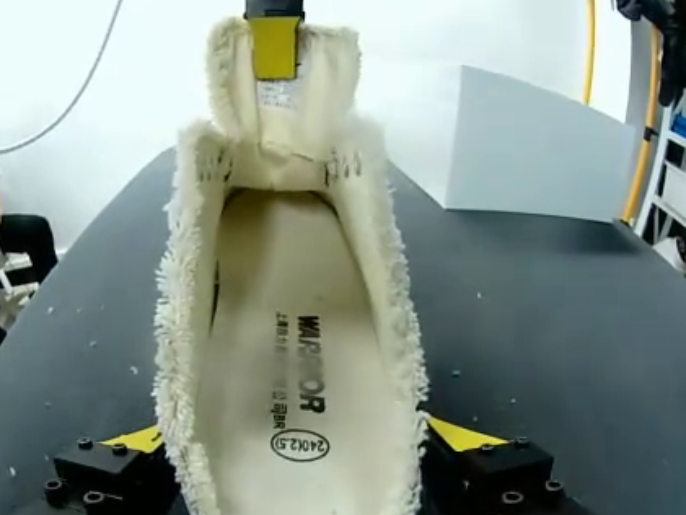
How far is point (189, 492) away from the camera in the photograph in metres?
0.062

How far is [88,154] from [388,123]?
150.7 cm

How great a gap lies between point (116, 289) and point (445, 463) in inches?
8.46

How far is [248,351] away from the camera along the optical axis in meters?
0.109

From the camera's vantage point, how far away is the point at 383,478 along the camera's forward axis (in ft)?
0.247

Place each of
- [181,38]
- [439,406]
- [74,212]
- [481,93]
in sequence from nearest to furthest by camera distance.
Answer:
1. [439,406]
2. [481,93]
3. [181,38]
4. [74,212]

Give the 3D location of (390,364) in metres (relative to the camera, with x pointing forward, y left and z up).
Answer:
(0.093, -0.014, -0.029)

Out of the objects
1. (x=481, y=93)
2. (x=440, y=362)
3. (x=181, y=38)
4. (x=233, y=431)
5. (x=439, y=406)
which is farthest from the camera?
(x=181, y=38)

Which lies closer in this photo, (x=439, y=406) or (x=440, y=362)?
(x=439, y=406)

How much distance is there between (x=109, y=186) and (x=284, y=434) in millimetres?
1723

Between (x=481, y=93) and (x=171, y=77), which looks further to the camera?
(x=171, y=77)

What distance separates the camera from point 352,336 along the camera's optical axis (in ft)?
0.371

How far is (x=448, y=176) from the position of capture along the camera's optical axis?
31.1cm

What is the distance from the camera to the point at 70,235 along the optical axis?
4.647 feet

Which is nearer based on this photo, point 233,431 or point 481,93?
point 233,431

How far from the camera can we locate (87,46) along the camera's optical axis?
0.986 metres

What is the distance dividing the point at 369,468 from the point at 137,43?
163.8 centimetres

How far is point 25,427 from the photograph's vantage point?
3.71 inches

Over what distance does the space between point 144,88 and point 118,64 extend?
186mm

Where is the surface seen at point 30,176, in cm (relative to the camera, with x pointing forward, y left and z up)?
(119.0, 156.8, 49.6)

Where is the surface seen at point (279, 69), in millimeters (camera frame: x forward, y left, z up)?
(136, 26, 85)

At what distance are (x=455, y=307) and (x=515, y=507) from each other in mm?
146

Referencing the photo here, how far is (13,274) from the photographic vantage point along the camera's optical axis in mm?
1309
